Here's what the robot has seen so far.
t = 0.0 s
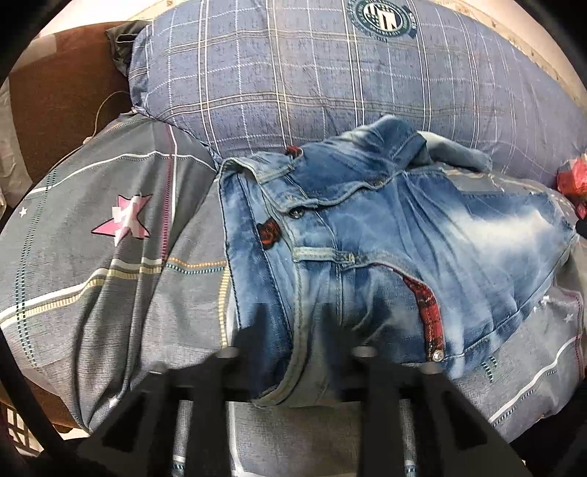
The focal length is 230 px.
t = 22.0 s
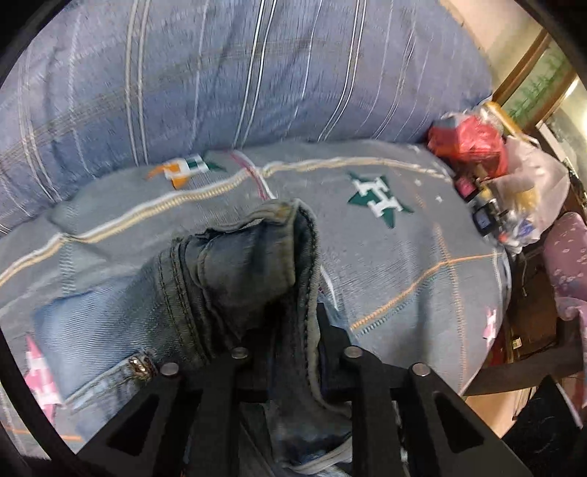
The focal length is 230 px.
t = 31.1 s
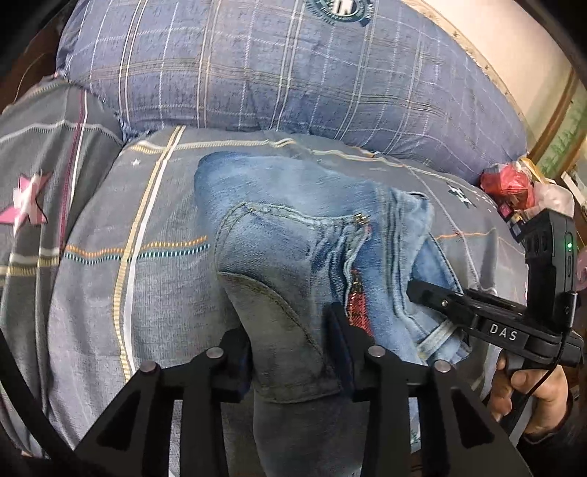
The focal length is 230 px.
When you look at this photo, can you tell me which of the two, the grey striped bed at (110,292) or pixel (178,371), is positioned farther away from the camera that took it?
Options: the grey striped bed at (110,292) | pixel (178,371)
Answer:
the grey striped bed at (110,292)
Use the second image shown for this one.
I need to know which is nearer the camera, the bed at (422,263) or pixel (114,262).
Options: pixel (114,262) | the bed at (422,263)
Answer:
pixel (114,262)
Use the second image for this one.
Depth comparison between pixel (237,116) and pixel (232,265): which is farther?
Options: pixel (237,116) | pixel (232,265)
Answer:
pixel (237,116)
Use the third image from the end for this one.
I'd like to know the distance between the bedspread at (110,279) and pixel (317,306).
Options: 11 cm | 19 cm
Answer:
19 cm
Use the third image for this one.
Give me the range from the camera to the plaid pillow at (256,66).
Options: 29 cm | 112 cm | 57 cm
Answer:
29 cm
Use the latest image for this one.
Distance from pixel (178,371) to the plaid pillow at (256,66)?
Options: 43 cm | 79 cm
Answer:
43 cm
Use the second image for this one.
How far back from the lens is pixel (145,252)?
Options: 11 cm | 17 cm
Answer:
17 cm
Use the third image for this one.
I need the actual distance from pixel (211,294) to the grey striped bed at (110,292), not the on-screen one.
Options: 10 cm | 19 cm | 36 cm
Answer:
10 cm
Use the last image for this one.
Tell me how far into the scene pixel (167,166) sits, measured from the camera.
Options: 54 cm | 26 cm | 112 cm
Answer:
26 cm
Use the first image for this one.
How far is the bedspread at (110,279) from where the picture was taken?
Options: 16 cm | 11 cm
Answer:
16 cm
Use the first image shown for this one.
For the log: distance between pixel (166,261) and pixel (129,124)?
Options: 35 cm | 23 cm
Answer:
35 cm
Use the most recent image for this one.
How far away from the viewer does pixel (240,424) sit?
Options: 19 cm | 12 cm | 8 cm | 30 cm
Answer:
12 cm
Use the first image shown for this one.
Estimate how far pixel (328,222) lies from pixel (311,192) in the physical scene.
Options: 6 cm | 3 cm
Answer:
6 cm
